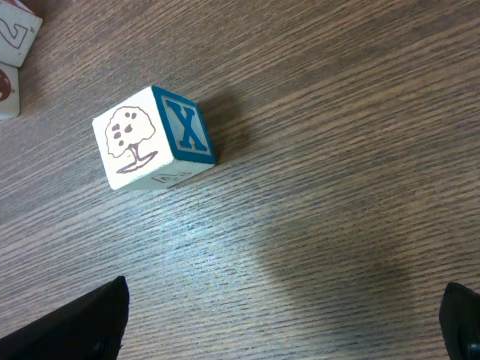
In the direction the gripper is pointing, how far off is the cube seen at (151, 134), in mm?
40
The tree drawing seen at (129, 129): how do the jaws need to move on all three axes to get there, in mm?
left by 57, then up by 39, then forward by 43
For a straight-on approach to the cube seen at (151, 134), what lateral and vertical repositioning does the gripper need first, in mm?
left by 48, then up by 38
